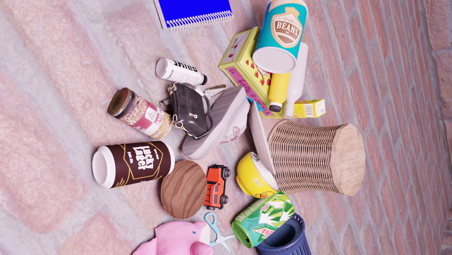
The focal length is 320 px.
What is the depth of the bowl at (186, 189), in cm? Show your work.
Endpoints: (182, 160), (182, 219)
Physical span ≈ 12.3 cm
Span in the image = 219 − 160 = 59 px
Distance = focal length × physical span ÷ span in the image = 320 × 12.3 ÷ 59 = 66.7 cm
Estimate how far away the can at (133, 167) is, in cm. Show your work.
Endpoints: (92, 168), (174, 160)
Physical span ≈ 14.7 cm
Span in the image = √((174 − 92)² + (168 − 160)²) = 82 px
Distance = focal length × physical span ÷ span in the image = 320 × 14.7 ÷ 82 = 57.4 cm
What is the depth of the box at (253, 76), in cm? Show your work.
Endpoints: (237, 33), (263, 117)
Physical span ≈ 22.7 cm
Span in the image = √((263 − 237)² + (117 − 33)²) = 88 px
Distance = focal length × physical span ÷ span in the image = 320 × 22.7 ÷ 88 = 82.5 cm
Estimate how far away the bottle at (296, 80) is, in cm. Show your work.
Endpoints: (303, 42), (290, 118)
Physical span ≈ 19.6 cm
Span in the image = √((303 − 290)² + (118 − 42)²) = 77 px
Distance = focal length × physical span ÷ span in the image = 320 × 19.6 ÷ 77 = 81.5 cm
